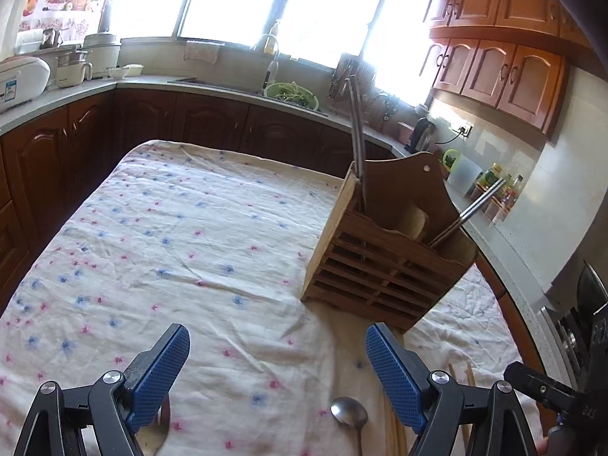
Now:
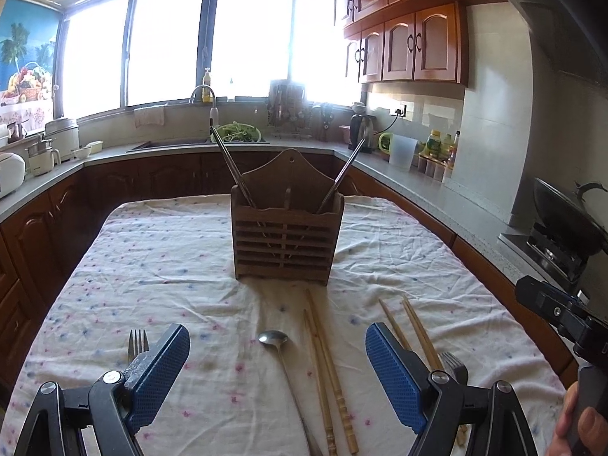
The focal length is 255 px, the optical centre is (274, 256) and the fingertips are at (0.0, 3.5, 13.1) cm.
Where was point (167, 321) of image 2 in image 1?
[198, 359]
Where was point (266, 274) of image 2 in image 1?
[342, 305]
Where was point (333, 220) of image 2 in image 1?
[458, 272]
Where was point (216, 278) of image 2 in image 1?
[275, 295]
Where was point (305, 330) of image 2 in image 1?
[383, 401]
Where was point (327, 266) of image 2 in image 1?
[418, 317]
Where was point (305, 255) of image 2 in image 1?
[404, 299]
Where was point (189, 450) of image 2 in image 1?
out of view
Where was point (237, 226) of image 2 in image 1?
[339, 239]
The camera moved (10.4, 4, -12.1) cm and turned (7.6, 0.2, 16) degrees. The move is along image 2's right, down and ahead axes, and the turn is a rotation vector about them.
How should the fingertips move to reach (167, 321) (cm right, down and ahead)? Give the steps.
Same point in image 1: (198, 359)
Lens distortion: small
Corrected for the turn = (198, 359) rotated by (-7.6, -0.2, -16) degrees = (230, 419)
Shift in y = 419 − 321 = 98 px
Pixels from centre = 419 − 256 = 163 px
Depth = (focal length × move down − pixels from centre × move ahead) ÷ shift = (255 × 4 − 163 × (-12.1)) ÷ 98 = (1020 − (-1972.3)) ÷ 98 = 2992.3 ÷ 98 = 30.5 cm
Right of the camera ≈ -14.1 cm
Down from the camera ≈ 8.5 cm
Offset = (right, down, depth) − fingertips = (-14.1, 8.5, 30.5) − (0.0, 3.5, 13.1) = (-14.1, 5.0, 17.4) cm
Is that point where the fingertips would close? no
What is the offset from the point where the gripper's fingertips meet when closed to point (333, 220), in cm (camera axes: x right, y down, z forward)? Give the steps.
Same point in image 1: (458, 272)
Lens distortion: too large to triangulate
Estimated depth ≈ 32.7 cm
Right of the camera ≈ 7.6 cm
Down from the camera ≈ -4.8 cm
Offset = (right, down, depth) − fingertips = (7.6, -4.8, 32.7) − (0.0, 3.5, 13.1) = (7.6, -8.3, 19.6) cm
Is that point where the fingertips would close? no
